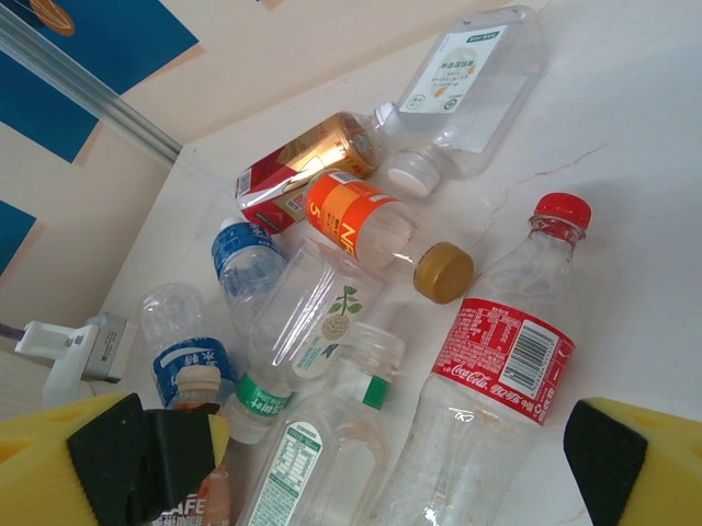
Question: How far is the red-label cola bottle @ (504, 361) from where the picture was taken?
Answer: 0.207 meters

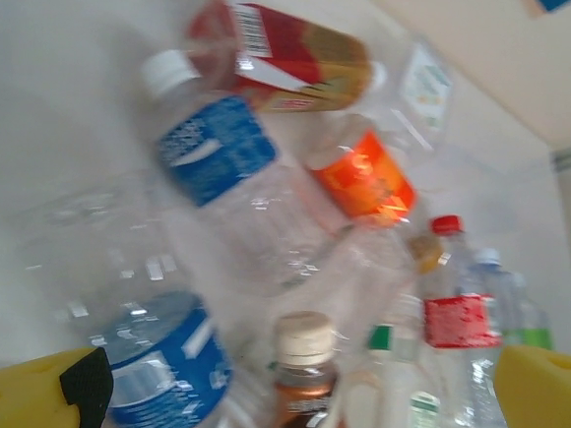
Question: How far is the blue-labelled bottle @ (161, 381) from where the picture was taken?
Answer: 0.166 meters

